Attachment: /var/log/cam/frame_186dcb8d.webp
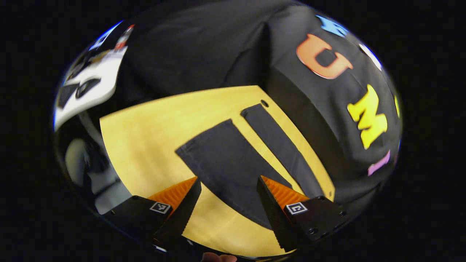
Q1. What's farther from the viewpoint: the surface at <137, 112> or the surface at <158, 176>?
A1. the surface at <137, 112>

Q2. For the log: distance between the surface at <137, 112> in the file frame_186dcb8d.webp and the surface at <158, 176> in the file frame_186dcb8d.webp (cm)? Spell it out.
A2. seventeen centimetres

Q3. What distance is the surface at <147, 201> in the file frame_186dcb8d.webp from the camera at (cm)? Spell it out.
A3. six centimetres

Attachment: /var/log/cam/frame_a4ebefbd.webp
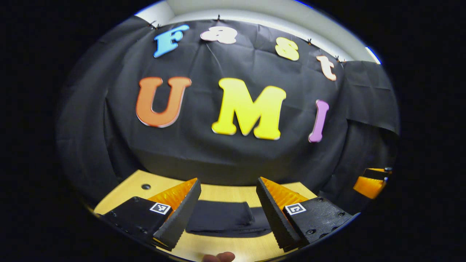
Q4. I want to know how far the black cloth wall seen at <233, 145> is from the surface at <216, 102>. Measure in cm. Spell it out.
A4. twenty-four centimetres

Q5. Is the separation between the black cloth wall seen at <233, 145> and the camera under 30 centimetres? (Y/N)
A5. N

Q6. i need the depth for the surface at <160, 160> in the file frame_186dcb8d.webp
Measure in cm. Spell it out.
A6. nineteen centimetres

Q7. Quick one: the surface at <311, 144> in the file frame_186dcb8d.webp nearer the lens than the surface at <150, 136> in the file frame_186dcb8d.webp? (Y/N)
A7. N

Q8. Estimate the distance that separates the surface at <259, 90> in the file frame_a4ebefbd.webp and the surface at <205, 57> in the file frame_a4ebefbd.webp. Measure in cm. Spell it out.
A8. thirty-five centimetres

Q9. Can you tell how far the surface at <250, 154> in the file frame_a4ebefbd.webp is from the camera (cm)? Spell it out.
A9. fifty-seven centimetres

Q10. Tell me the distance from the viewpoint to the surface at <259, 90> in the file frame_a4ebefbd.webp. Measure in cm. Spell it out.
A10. fifty-two centimetres

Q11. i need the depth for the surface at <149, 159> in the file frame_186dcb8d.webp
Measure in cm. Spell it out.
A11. eighteen centimetres

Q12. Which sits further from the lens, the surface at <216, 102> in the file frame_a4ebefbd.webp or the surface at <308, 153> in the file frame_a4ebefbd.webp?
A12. the surface at <308, 153> in the file frame_a4ebefbd.webp

